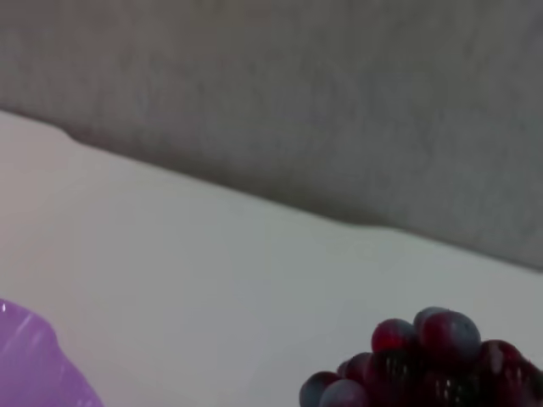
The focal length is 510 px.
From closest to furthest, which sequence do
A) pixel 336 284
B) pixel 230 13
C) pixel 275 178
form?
pixel 336 284, pixel 230 13, pixel 275 178

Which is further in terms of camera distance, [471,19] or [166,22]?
[166,22]

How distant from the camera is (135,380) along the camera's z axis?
299 millimetres

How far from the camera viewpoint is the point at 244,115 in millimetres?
547

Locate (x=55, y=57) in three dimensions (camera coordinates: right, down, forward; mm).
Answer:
(-254, -169, 594)

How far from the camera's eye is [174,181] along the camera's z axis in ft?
1.817

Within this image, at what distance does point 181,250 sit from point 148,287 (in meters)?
0.061

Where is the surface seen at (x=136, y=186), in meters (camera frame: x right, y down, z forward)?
(-0.145, -0.019, 0.530)

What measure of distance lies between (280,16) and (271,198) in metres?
0.197

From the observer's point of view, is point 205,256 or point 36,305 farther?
point 205,256

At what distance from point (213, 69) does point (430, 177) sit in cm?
24.7

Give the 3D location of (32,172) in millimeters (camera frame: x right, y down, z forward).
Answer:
(-245, -32, 519)

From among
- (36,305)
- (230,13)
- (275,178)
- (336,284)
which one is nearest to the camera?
(36,305)

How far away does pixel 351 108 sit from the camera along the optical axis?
505 mm

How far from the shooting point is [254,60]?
0.517 meters

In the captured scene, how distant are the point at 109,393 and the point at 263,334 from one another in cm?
11.0

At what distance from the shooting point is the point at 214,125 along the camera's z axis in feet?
1.852

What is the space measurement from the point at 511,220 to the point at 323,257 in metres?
0.189

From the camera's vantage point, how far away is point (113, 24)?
21.73 inches

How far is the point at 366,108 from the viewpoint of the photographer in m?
0.500

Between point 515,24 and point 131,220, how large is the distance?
37.0 cm

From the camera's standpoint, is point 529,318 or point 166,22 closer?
point 529,318

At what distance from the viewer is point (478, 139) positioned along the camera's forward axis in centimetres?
47.8
